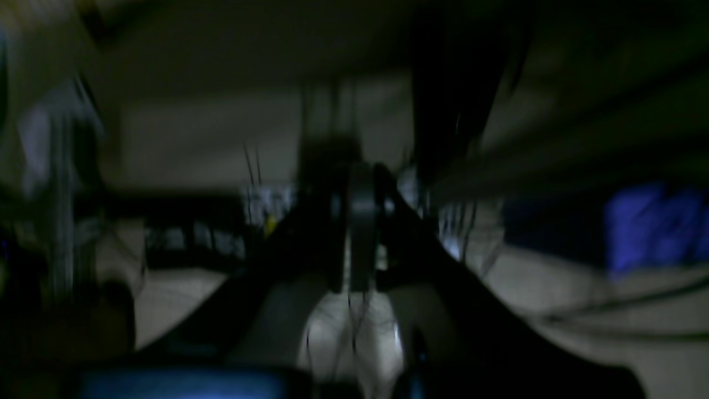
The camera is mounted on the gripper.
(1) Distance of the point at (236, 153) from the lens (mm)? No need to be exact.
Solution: 349 mm
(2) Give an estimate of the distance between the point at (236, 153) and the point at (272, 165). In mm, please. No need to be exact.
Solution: 44 mm
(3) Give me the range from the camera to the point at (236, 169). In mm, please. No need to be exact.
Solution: 350 mm
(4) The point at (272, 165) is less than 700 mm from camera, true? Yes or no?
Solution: yes
